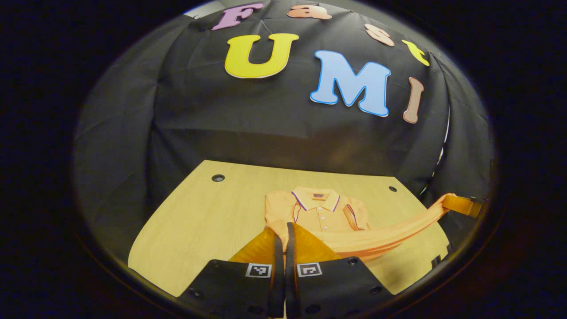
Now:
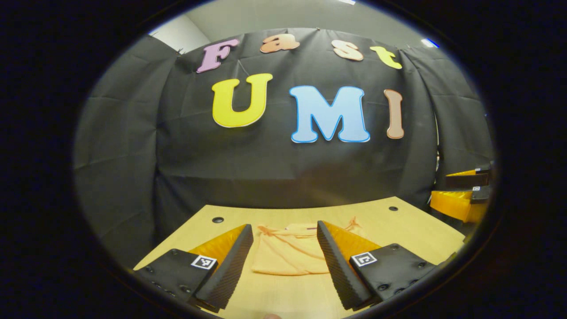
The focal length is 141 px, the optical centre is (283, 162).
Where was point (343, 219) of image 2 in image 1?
[347, 188]
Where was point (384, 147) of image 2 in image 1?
[398, 128]
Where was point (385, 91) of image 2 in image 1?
[410, 78]
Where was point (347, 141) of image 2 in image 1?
[366, 111]
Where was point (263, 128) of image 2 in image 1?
[280, 83]
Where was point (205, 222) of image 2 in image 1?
[204, 181]
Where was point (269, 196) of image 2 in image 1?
[275, 154]
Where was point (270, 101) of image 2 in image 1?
[293, 59]
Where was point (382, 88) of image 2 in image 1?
[408, 75]
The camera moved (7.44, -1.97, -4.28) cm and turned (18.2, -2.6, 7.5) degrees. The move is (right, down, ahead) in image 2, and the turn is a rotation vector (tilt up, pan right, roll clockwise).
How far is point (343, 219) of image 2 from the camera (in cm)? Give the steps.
In image 1: (347, 188)
Lens distortion: too large to triangulate
Estimated depth ≈ 55.0 cm
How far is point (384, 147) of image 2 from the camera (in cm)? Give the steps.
In image 1: (398, 128)
Lens distortion: too large to triangulate
Estimated depth ≈ 65.4 cm
